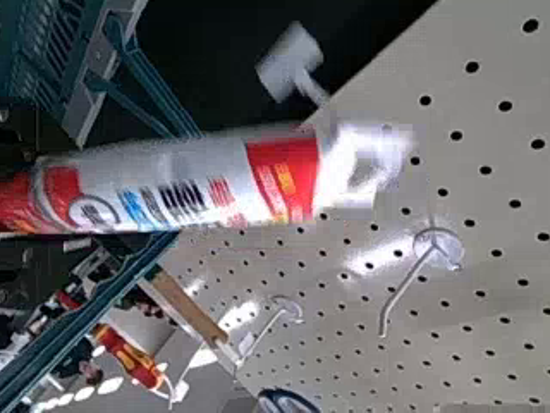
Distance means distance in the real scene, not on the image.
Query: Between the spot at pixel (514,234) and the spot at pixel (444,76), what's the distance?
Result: Roughly 0.115 metres.
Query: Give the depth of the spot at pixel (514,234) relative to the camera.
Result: Roughly 0.255 metres.
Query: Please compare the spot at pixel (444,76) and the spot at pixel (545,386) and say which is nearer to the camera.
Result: The spot at pixel (444,76).
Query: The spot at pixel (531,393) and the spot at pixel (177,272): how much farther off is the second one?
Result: Roughly 0.134 metres.
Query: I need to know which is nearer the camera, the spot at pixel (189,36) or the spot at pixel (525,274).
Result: The spot at pixel (525,274).
